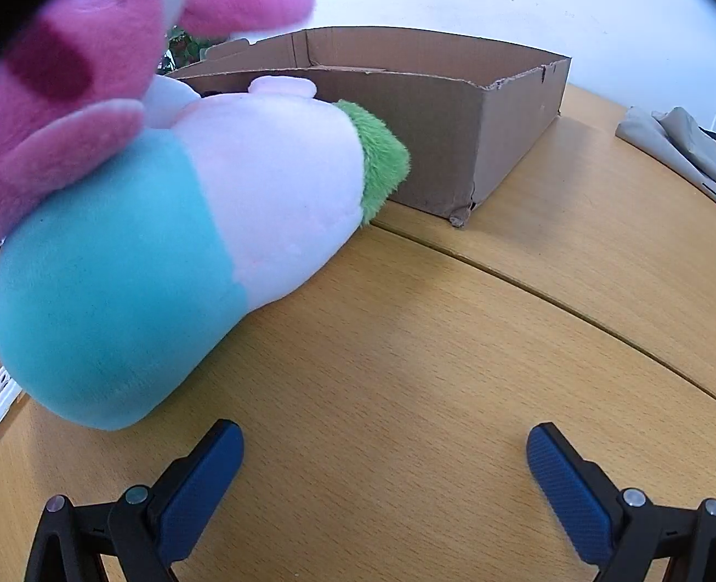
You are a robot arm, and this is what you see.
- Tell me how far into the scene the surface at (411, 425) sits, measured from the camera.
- Around 0.111 m
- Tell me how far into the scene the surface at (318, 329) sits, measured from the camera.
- Around 0.141 m
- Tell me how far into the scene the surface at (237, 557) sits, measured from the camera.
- Around 0.081 m
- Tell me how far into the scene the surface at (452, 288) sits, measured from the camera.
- Around 0.152 m
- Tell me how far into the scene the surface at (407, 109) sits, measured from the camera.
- Around 0.151 m
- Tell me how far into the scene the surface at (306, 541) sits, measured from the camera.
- Around 0.085 m
